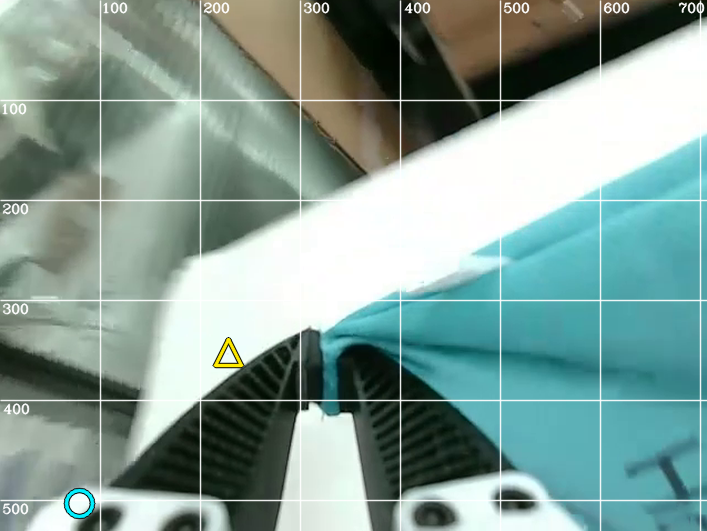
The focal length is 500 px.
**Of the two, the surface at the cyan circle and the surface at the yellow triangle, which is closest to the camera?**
the surface at the cyan circle

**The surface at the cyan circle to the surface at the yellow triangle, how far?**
40.1 centimeters

